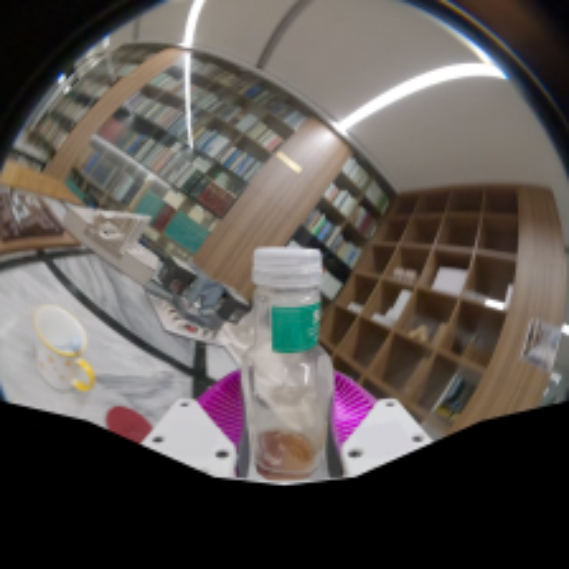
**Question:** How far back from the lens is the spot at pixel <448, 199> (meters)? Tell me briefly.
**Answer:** The spot at pixel <448, 199> lies at roughly 2.037 meters from the camera.

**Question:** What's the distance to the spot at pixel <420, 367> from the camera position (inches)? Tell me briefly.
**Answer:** Relative to the camera, the spot at pixel <420, 367> sits at a depth of 72.6 inches.

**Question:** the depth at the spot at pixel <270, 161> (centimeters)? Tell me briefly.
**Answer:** In this image, the depth of the spot at pixel <270, 161> is roughly 228.1 centimeters.

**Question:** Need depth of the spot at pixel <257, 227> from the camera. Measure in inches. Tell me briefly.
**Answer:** Along the camera's viewing axis, the spot at pixel <257, 227> is 92.5 inches out.

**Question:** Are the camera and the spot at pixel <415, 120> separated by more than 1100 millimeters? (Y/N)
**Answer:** Y

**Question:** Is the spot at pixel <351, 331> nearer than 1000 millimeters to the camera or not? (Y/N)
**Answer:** N

